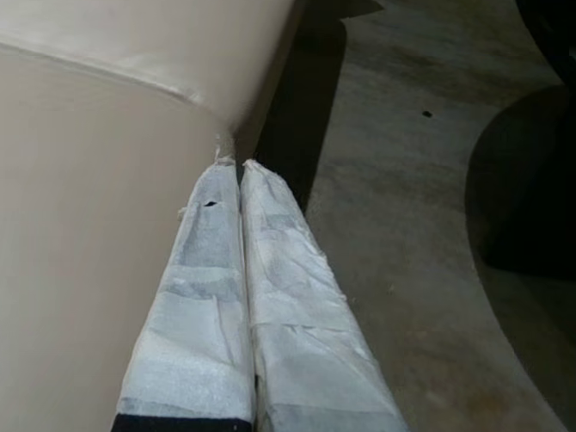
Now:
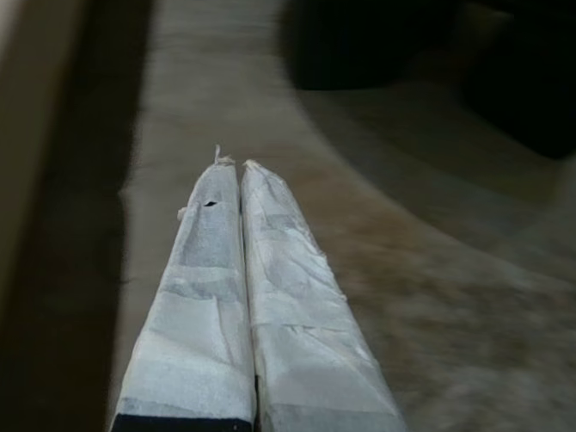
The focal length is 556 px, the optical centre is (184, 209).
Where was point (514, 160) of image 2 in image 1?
out of view
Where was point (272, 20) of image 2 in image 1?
[464, 161]
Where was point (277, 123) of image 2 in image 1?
[453, 310]
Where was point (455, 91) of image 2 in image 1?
out of view
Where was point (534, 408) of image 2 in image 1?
out of view
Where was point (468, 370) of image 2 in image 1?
out of view
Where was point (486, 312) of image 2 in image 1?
out of view
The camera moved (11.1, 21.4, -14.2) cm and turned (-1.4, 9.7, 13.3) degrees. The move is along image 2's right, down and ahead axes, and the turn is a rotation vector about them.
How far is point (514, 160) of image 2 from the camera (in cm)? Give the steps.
Match in image 1: out of view, so can't triangulate
Depth by eye ≈ 104.3 cm
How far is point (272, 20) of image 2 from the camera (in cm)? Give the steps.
Match in image 1: (464, 161)
Lens distortion: small
With the camera's turn undone = (464, 161) rotated by (1.4, -9.7, -13.3) degrees = (337, 102)
Shift in y = 102 - 20 = 82 px
Pixels from centre = 102 - 209 = -107 px
Depth = (focal length · move down - pixels from centre · move ahead) / shift = (556 · 21.4 - (-107) · (-14.2)) / 82 = (11898.4 - 1519.4) / 82 = 10379 / 82 = 126.6 cm
